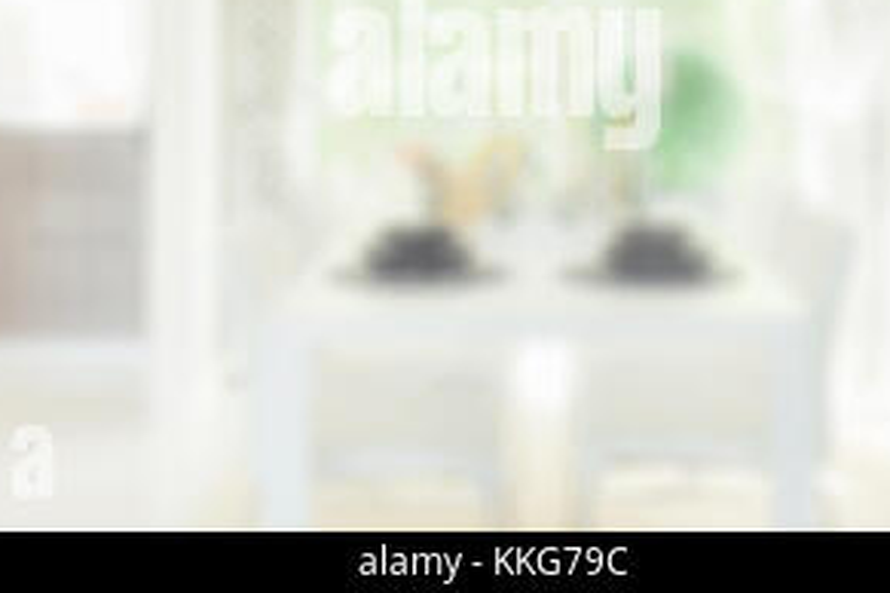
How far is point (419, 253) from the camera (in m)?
3.461
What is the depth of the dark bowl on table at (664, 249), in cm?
346.1
